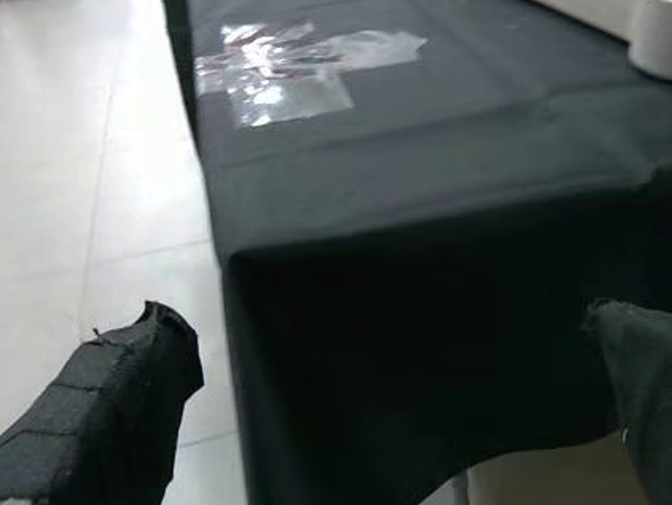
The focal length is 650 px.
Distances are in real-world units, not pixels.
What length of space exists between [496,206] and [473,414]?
0.269 ft

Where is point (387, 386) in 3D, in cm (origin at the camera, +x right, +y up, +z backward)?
(1.9, -4.9, -23.8)

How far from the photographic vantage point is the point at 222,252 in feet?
0.744

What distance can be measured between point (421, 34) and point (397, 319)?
0.711 feet

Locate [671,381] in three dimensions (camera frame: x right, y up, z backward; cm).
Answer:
(4.3, -1.7, -8.2)

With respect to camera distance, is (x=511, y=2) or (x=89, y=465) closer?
(x=89, y=465)

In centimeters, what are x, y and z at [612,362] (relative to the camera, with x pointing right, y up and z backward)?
(4.3, -1.7, -9.8)

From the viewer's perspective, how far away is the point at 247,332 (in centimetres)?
22.1

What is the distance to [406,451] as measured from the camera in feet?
0.817

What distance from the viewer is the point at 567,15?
14.79 inches

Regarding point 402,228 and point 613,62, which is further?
point 613,62

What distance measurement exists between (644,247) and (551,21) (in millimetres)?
198

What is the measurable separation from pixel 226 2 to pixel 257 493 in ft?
1.246

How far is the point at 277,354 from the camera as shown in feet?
0.733

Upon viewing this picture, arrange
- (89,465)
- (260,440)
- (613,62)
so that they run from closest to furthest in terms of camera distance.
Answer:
(89,465) < (260,440) < (613,62)

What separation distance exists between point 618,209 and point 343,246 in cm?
9.9

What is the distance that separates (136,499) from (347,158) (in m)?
0.203

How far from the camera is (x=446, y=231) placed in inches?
8.89

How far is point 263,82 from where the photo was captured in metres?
0.347

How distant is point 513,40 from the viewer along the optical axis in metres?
0.359

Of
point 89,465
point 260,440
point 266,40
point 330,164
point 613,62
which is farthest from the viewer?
point 266,40

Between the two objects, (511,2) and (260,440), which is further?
(511,2)

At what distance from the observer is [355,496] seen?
0.238 meters
